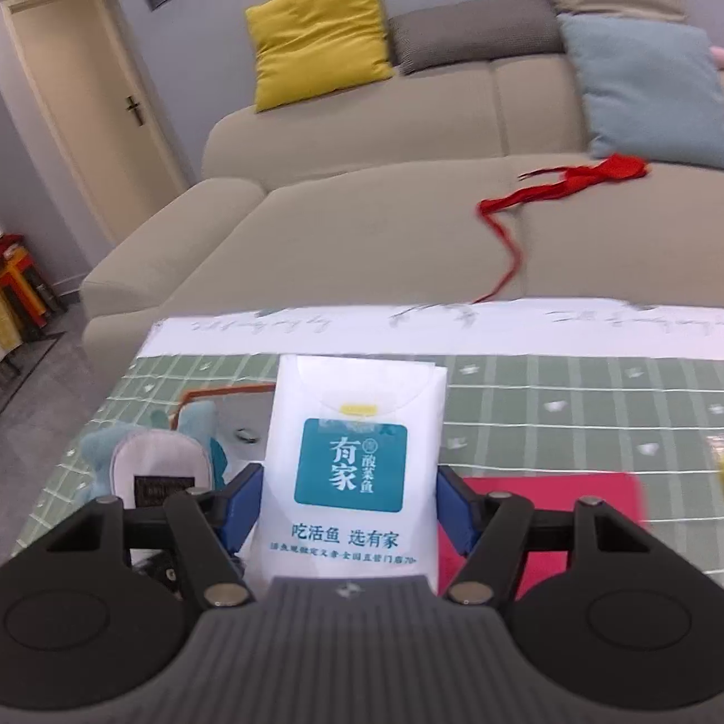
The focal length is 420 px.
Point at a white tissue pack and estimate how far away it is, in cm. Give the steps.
Location: (348, 501)
Edges: (264, 474), (435, 481)
Apparent size = sqrt((435 - 264)^2 + (481 - 474)^2) = 171 px
Physical size: about 5.9 cm
Depth = focal length * physical size / apparent size = 420 * 5.9 / 171 = 14.5 cm
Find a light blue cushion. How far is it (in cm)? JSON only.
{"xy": [655, 101], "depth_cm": 59.4}
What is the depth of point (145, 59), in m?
1.120
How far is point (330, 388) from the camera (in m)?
0.155
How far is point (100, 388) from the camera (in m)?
1.421
